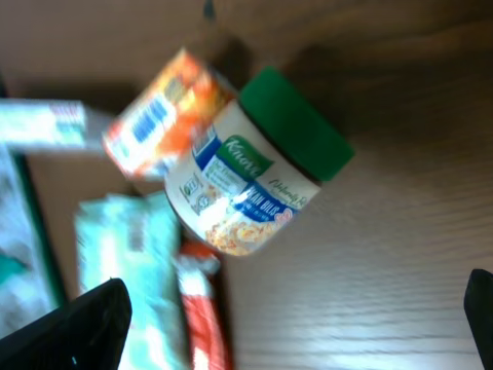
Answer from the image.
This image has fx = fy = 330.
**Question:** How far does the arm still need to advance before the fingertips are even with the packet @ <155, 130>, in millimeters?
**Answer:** Approximately 104 mm.

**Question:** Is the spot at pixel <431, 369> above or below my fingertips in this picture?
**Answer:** The spot at pixel <431, 369> appears below the fingertips in the picture.

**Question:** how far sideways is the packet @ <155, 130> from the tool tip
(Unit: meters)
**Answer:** 0.074 m to the left, approximately.

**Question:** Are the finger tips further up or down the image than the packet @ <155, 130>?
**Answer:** In the image, the finger tips appear further down.

